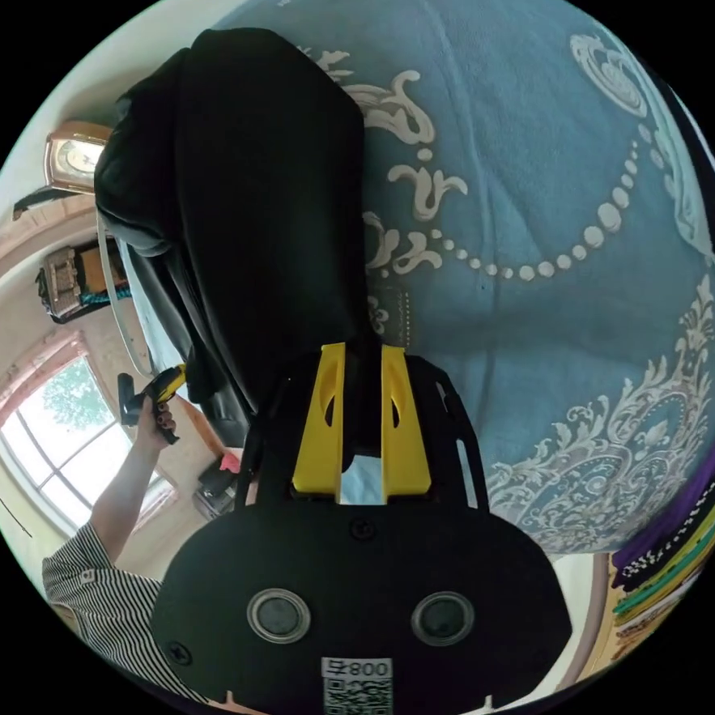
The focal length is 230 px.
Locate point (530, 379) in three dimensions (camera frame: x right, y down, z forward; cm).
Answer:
(12.4, 1.6, 13.4)

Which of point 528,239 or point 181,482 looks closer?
point 528,239

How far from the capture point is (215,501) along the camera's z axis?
2.686 metres

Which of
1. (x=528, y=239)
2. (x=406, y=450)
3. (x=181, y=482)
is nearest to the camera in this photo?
(x=406, y=450)

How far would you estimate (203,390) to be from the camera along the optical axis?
0.379 meters

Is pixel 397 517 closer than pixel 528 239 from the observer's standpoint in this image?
Yes

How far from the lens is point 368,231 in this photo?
0.147m

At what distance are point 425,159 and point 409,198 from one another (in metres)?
0.029

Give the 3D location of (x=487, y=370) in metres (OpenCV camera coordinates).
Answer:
(0.094, 0.010, 0.148)

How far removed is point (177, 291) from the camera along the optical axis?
0.989 ft

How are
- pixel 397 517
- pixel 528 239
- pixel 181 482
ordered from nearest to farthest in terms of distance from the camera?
pixel 397 517 → pixel 528 239 → pixel 181 482

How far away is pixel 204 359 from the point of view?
1.150 ft

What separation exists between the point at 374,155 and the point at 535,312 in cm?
14.8

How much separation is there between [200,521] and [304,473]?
4383 mm

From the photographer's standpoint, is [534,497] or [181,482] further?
[181,482]

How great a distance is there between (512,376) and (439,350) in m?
0.059

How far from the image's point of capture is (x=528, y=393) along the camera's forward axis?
0.138 metres

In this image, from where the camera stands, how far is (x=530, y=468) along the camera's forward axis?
0.530 feet

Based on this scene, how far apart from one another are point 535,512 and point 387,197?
34.8 centimetres

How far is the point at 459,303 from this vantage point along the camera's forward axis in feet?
0.457

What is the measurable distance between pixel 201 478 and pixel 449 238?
4.071 metres

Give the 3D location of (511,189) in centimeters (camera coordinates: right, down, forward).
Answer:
(8.9, -9.7, 9.1)

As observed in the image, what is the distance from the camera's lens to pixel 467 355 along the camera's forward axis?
0.152m
